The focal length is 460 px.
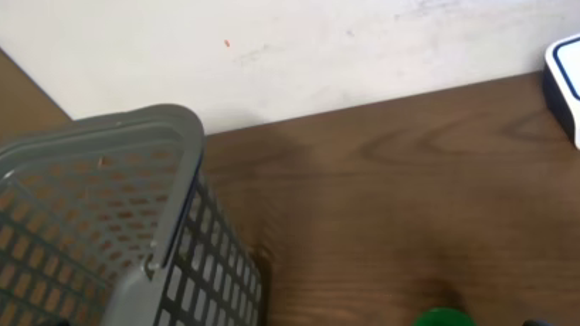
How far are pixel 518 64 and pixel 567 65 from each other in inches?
4.33

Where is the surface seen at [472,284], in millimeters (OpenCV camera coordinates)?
(205, 136, 510)

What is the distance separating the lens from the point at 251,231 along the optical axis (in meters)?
0.66

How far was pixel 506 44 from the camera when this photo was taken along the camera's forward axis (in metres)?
0.63

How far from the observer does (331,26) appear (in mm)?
640

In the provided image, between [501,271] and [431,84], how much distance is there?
1.009 feet

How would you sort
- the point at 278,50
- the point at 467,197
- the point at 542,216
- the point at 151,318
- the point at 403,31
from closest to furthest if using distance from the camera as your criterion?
the point at 151,318 < the point at 542,216 < the point at 467,197 < the point at 403,31 < the point at 278,50

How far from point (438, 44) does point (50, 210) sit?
0.55 metres

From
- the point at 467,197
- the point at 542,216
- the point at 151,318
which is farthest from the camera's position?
the point at 467,197

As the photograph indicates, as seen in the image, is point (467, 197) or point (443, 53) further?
point (443, 53)

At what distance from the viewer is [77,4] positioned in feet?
2.15

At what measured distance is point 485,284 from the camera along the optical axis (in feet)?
1.66

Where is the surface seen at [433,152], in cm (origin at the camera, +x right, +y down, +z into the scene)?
(19.8, -1.4, 63.8)

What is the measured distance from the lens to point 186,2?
0.64 metres

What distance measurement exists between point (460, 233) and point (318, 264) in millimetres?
179

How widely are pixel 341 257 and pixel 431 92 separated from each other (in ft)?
0.98

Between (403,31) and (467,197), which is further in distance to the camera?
(403,31)

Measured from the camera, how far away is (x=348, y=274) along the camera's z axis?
22.41 inches

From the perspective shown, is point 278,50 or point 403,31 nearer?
point 403,31

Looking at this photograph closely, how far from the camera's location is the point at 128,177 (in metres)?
0.50

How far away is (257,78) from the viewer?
0.72m

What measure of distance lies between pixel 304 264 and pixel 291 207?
0.313 feet

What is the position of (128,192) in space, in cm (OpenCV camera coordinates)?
(-18.3, 3.3, 51.9)
